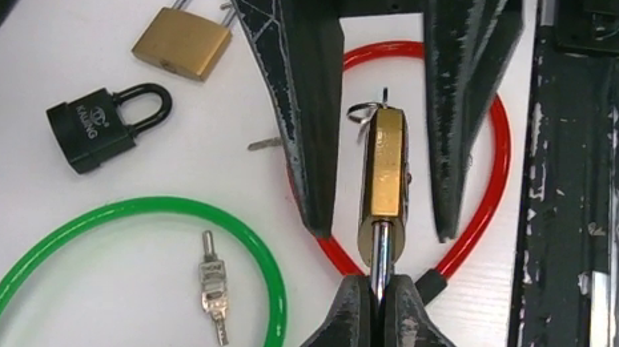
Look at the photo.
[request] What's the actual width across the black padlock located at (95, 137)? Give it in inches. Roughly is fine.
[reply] 2 in
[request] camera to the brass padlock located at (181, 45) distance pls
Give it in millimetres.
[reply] 468 mm
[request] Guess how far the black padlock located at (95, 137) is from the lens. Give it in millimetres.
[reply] 427 mm
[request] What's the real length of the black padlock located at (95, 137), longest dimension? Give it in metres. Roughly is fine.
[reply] 0.09 m
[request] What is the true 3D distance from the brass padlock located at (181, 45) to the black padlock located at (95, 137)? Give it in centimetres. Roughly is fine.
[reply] 10 cm
